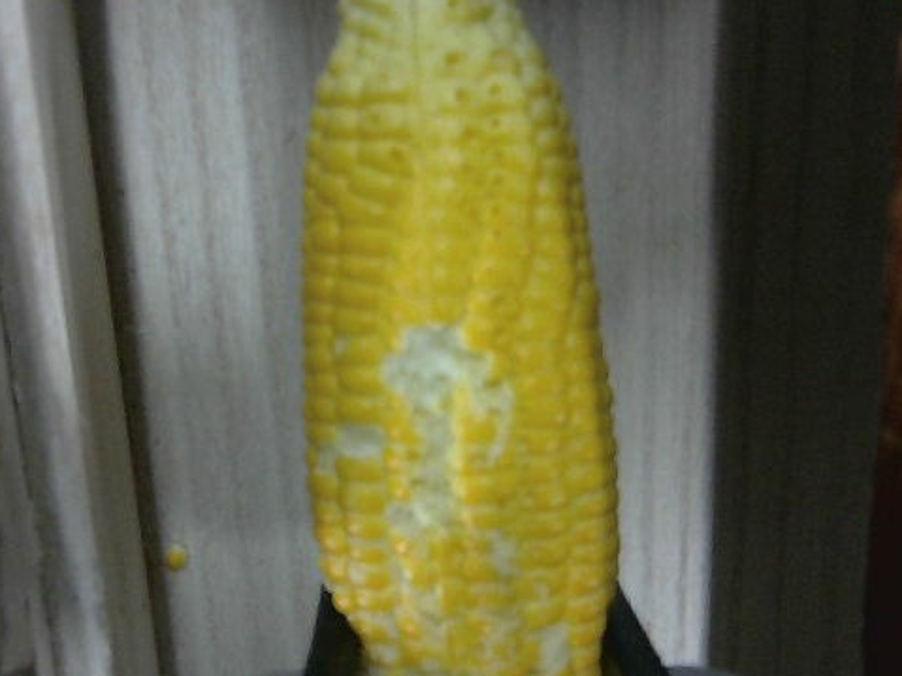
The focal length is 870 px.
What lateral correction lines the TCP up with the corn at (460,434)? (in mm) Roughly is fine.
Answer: 4 millimetres left.
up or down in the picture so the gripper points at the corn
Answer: Up.
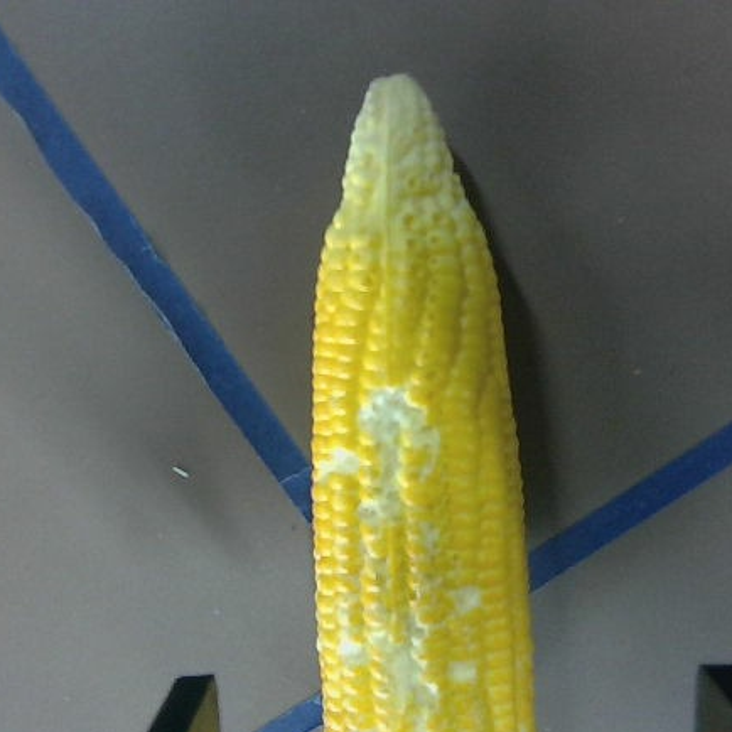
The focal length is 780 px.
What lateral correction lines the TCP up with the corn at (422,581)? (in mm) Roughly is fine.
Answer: 6 millimetres left.
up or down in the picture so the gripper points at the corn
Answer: Up.
